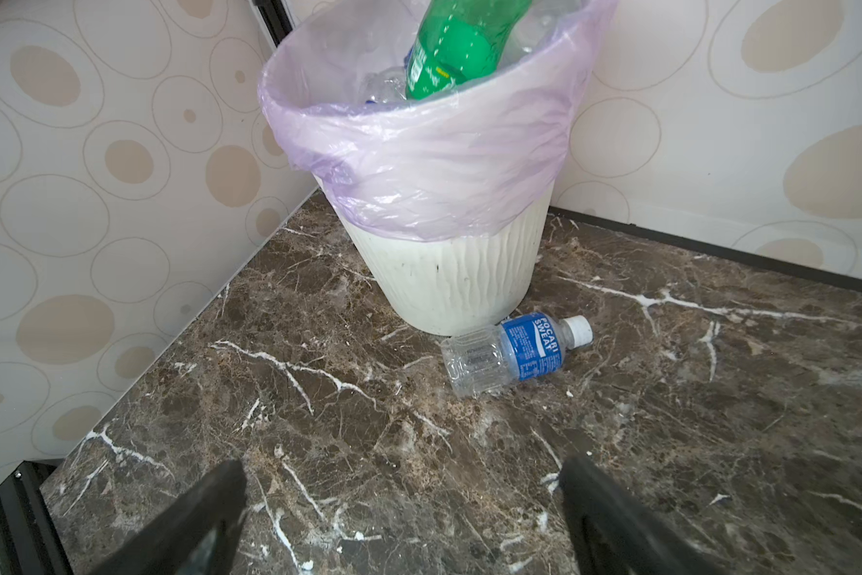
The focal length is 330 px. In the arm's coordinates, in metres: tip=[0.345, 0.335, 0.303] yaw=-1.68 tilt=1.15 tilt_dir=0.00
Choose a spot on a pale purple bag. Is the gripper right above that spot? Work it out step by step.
Pale purple bag: pixel (417, 161)
Spot straight below the gripper: (474, 534)
Error right in the image ≈ 0.009 m, ignoring height (the point only appears left of the landing spot because of the viewpoint)
Error up in the image ≈ 0.161 m
Image right, in the arm's axes = (cos(yaw), sin(yaw)) = (cos(-1.68), sin(-1.68)) = (-0.109, -0.994)
Image up, in the arm's axes = (-sin(yaw), cos(yaw)) = (0.994, -0.109)
Move = error right * image right + error up * image up = 0.009 * (-0.109, -0.994) + 0.161 * (0.994, -0.109) = (0.159, -0.026) m
Goal = tip + move = (0.345, 0.335) + (0.159, -0.026) = (0.504, 0.309) m
Distance to move = sqrt(0.159^2 + (-0.026)^2) = 0.161 m
Lined up (within 0.02 m)? 0.161 >= 0.02, so no
